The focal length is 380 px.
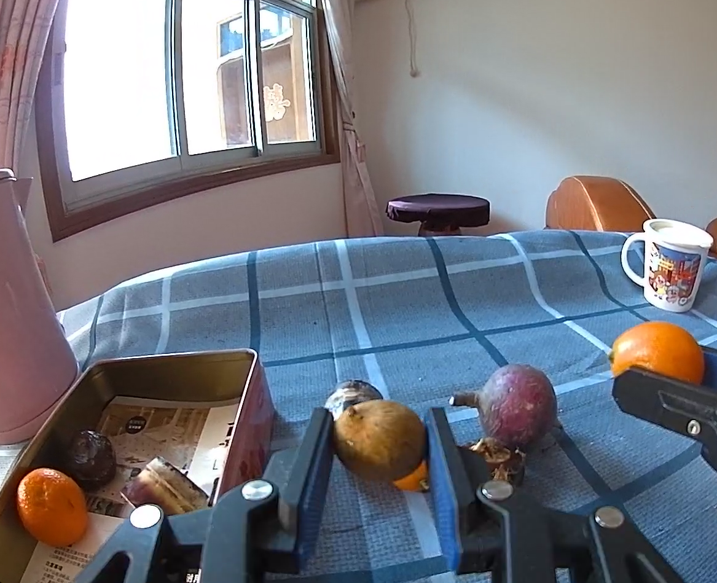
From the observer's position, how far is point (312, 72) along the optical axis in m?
2.050

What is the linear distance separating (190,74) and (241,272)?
1.411 meters

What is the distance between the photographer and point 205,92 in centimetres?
142.0

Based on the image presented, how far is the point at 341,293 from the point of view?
404mm

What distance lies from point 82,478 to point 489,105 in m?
2.620

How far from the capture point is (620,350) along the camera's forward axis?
0.119 m

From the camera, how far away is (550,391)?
7.37 inches

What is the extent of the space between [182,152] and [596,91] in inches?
94.16

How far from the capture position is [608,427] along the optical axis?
203 millimetres

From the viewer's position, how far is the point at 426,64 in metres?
2.201

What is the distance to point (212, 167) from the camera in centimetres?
147.8

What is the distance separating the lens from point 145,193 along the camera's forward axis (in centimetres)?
111.5

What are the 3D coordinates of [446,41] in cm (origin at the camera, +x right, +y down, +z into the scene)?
(56.0, -171.1, 208.6)

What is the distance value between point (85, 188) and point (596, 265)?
133.5 cm

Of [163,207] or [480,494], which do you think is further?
[163,207]

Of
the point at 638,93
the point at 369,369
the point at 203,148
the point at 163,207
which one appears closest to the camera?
the point at 369,369

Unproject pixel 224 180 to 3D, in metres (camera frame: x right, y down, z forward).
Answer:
(-0.564, -0.472, 1.468)

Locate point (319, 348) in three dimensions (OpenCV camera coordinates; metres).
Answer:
(-0.036, 0.052, 0.342)

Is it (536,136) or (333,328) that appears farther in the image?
(536,136)

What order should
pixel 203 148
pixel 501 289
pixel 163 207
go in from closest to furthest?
pixel 501 289
pixel 163 207
pixel 203 148

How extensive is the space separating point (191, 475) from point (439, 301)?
29.7 centimetres

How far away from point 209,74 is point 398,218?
1.272 m

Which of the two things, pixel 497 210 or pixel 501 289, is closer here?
pixel 501 289
